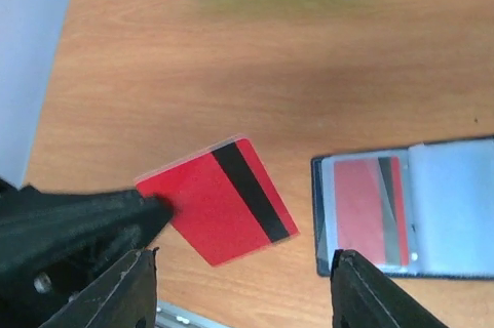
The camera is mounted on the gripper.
The card holder near (435,209), left of the hand or right of it?
1. right
2. left
1

How far laterally do the gripper fingers have to travel to be aligned with the red card near (230,211)?
Left 0.6 centimetres

Report the distance the card holder near (435,209) lies ahead of the fingertips along the gripper's heading.
1. 17.5 centimetres
2. 34.5 centimetres
3. 67.9 centimetres
1

How far forward of the tool tip is the red card near (230,211), along the tool axis?
1. 6.0 centimetres
2. 8.6 centimetres
2

